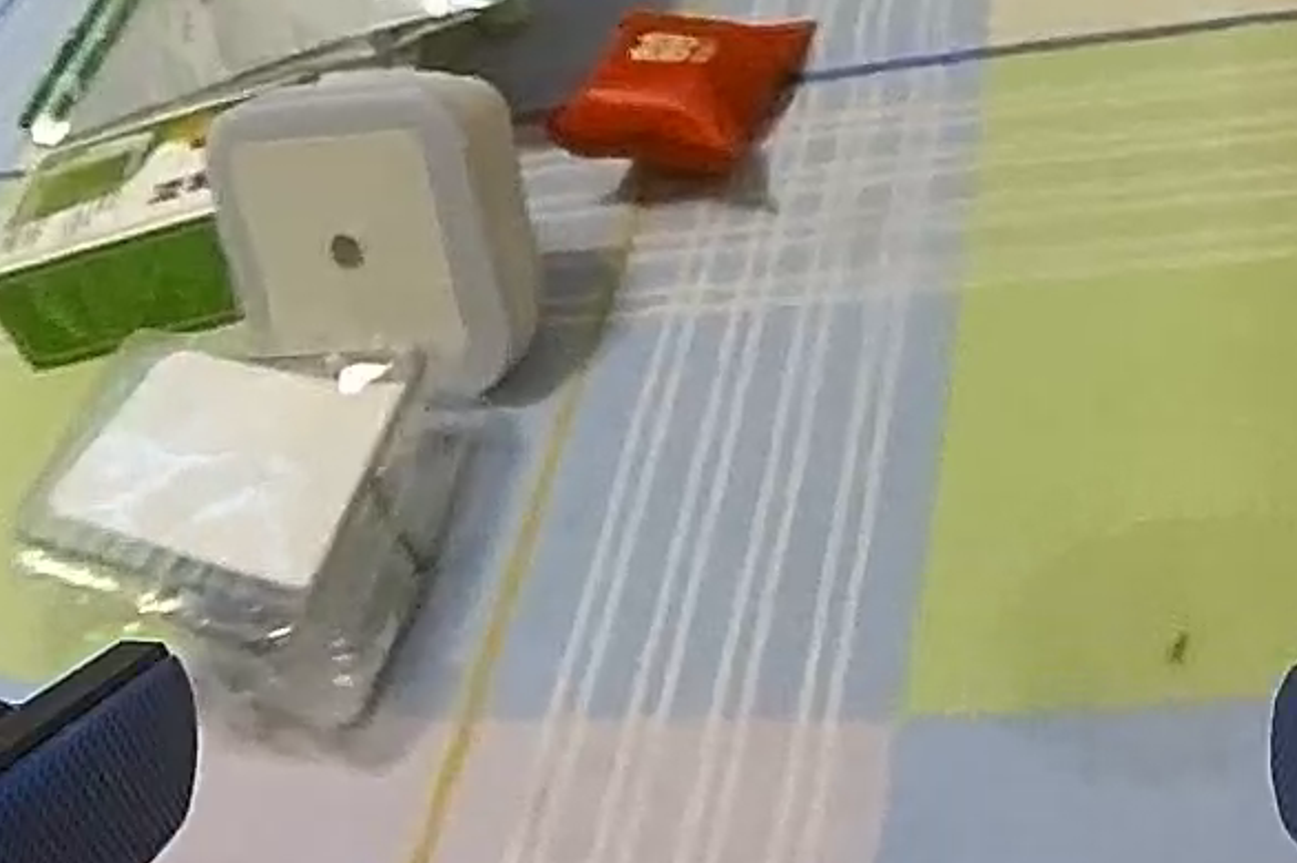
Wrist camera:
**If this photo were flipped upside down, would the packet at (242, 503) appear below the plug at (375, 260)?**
No.

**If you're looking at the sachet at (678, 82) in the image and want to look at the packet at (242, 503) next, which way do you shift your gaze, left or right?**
Left.

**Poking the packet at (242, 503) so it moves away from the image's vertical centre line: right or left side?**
Right.

